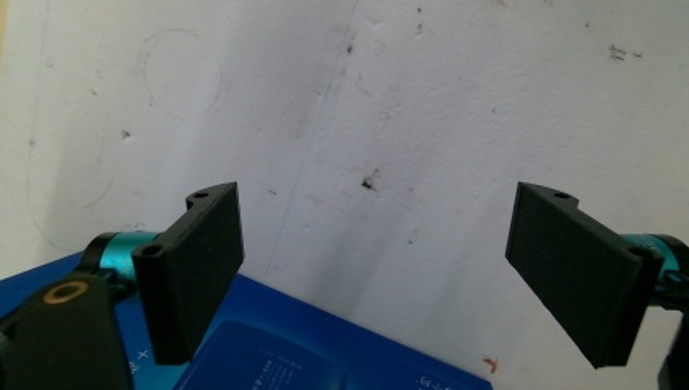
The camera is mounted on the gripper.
As far as I can tell, the sheet at 407,104 is 0.196m from the camera.
Between the spot at 44,223 and the spot at 546,38, the one lying at greater depth is the spot at 44,223.
Looking through the camera, the box at 325,348 is about 0.188m away.
